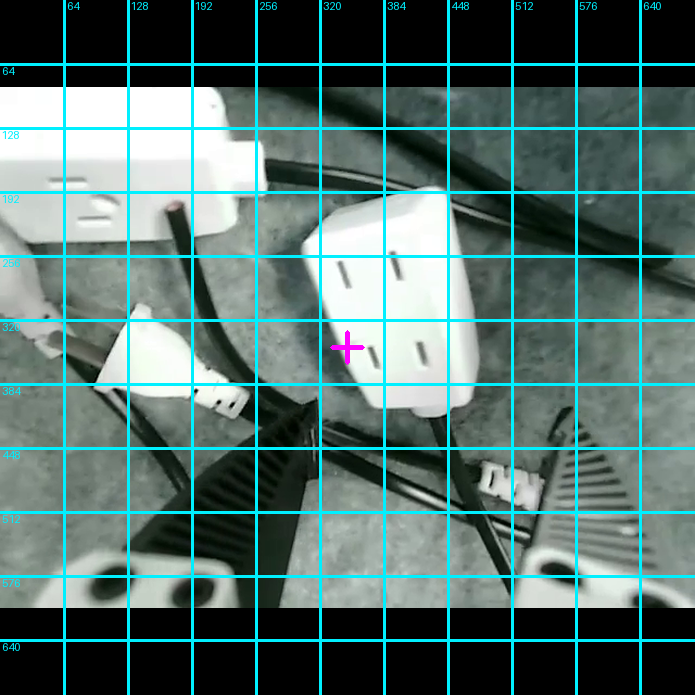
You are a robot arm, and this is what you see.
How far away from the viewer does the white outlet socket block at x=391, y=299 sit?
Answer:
10.8 cm
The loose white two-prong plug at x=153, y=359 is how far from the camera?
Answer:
13.2 cm
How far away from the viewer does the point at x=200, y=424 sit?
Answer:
15.1 cm
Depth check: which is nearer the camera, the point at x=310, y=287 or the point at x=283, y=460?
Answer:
the point at x=283, y=460
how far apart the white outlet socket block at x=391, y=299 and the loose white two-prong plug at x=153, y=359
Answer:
6.8 cm
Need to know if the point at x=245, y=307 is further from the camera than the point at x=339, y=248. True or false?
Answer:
true
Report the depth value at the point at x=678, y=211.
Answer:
11.8 cm
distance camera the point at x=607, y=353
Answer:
13.5 cm
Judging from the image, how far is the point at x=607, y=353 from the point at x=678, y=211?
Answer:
3.9 cm
